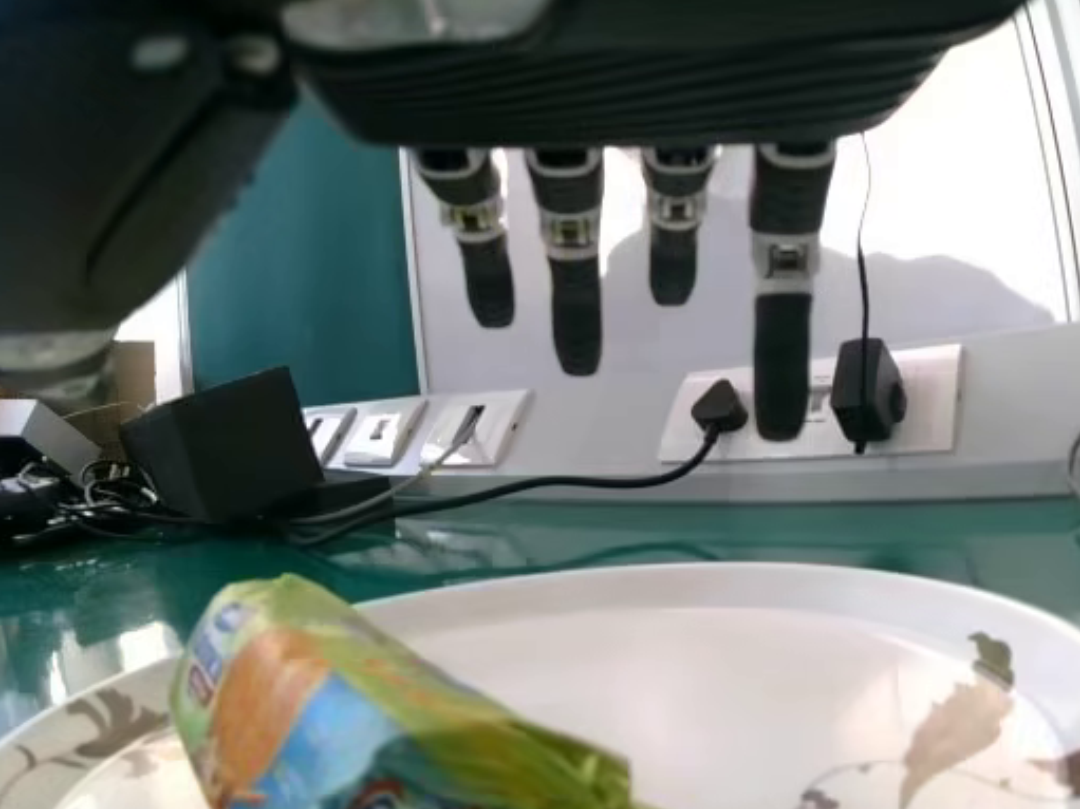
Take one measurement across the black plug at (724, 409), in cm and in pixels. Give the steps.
Real size ≈ 3.8 cm
Endpoints: (703, 430), (739, 395)
Size in the image = √((739 − 703)² + (430 − 395)²) = 50 px
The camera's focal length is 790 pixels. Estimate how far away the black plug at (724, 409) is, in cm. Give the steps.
Distance = focal length × real size / size in the image = 790 × 3.8 / 50 = 60.0 cm
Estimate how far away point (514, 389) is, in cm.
79.6
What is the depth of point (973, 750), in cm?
14.6
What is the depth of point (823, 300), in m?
0.60
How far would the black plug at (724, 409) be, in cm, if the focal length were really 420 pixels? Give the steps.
Distance = focal length × real size / size in the image = 420 × 3.8 / 50 = 31.9 cm
